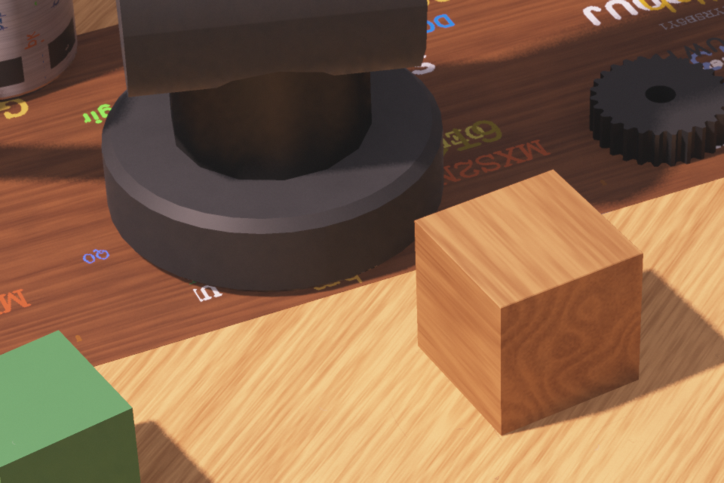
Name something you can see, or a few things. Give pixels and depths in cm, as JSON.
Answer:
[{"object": "gear", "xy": [658, 110], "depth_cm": 114.2}]

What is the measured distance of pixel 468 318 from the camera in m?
1.004

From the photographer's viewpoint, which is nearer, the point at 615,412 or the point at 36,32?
the point at 615,412

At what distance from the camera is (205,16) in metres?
1.018

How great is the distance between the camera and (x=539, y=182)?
103.4 cm

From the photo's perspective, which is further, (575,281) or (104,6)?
(104,6)

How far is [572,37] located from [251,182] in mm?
199

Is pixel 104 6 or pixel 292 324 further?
pixel 104 6

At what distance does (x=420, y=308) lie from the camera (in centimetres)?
104.0

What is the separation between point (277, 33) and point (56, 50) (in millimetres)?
188

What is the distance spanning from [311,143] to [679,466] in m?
0.191

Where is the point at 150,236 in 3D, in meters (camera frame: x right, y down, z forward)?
(-0.081, -0.002, 1.084)

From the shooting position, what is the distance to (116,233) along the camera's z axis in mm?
1115

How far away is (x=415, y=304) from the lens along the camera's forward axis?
107.4 centimetres

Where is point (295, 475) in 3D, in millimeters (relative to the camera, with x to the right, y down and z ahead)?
(-23, 82, 1001)

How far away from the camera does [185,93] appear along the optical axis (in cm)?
107.4

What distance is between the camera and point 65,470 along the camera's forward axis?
95.1cm

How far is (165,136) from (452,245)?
0.153 metres
